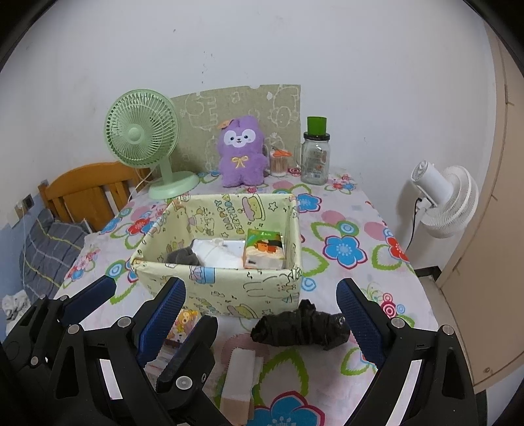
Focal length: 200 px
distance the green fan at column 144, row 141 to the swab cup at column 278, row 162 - 0.379 metres.
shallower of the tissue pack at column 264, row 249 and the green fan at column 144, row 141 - The tissue pack.
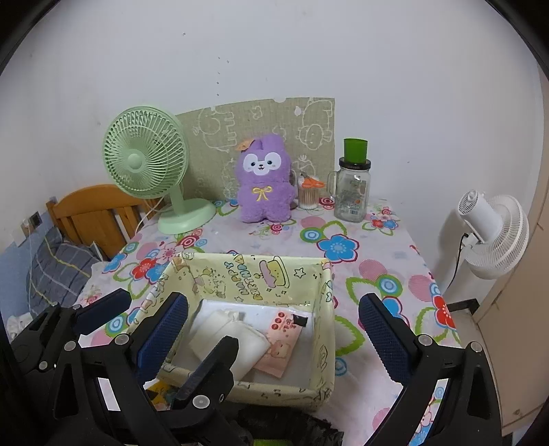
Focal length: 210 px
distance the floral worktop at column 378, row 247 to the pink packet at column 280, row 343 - 0.278 metres.
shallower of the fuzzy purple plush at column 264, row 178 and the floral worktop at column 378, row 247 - The floral worktop.
